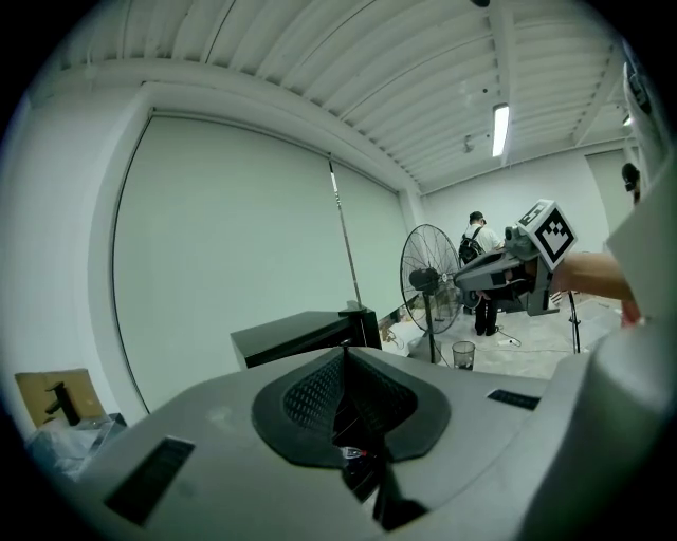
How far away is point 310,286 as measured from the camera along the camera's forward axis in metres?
1.180

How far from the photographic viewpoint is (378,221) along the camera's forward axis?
204.5cm

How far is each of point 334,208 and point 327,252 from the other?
47.0cm

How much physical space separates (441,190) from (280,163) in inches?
132.08

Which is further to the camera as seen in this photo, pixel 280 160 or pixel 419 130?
pixel 419 130

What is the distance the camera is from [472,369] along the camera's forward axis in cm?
113.1

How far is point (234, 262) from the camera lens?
0.833 m

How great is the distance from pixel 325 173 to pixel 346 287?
1.166 metres

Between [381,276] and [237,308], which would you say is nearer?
[237,308]

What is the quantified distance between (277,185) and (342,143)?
942 millimetres

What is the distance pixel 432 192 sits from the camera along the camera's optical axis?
3.070 m

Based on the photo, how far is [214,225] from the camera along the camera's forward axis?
0.767m

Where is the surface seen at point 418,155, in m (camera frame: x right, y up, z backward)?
(1.272, 1.867, -2.118)

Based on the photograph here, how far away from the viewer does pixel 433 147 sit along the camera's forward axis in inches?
75.07

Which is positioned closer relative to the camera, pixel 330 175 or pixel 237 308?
pixel 237 308

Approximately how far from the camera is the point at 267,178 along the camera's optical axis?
1038mm

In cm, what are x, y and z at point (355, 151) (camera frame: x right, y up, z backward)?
(18.5, 139.0, -160.9)
